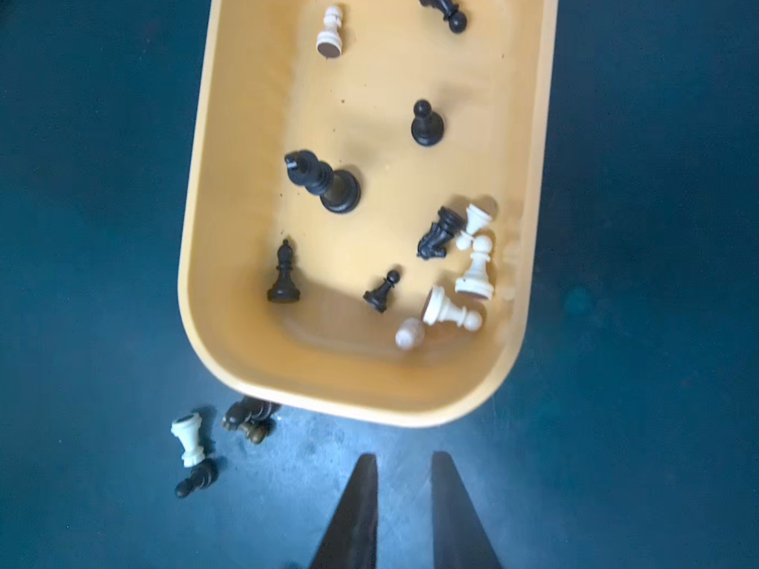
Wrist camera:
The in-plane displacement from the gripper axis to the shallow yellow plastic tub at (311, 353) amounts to 4.8 cm to the left and 5.0 cm down.
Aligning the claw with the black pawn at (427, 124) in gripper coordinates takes 1.9 cm to the right and 6.4 cm up.
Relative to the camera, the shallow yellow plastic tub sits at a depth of 21.7 cm.
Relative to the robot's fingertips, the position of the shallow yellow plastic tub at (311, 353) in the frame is higher.
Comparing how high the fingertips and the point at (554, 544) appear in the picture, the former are higher.
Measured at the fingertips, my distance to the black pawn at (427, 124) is 17.4 cm.
